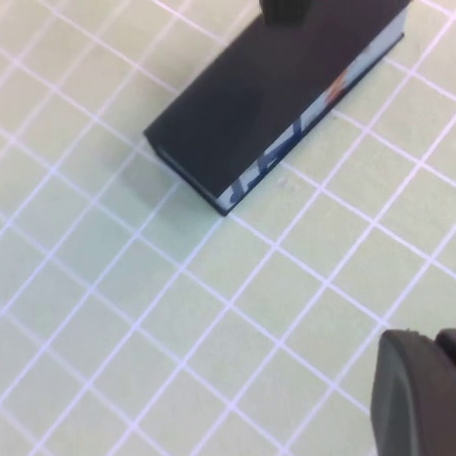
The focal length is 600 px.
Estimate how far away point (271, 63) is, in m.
0.362
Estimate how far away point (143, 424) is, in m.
0.373
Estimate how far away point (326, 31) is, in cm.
36.0
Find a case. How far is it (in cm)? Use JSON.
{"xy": [276, 90], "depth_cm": 35.8}
